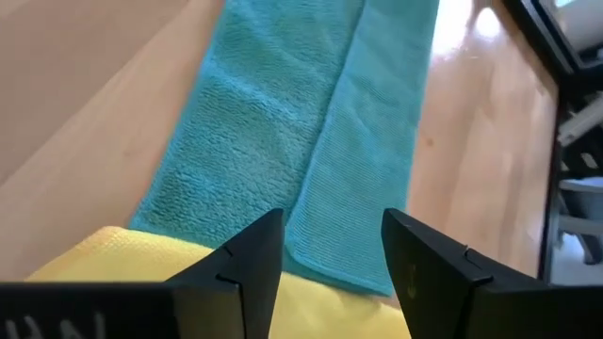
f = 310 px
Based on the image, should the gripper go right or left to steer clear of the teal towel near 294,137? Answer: right
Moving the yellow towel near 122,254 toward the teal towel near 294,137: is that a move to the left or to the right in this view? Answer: right
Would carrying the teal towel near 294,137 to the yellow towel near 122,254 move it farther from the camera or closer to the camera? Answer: closer
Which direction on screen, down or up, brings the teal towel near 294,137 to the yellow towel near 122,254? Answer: down
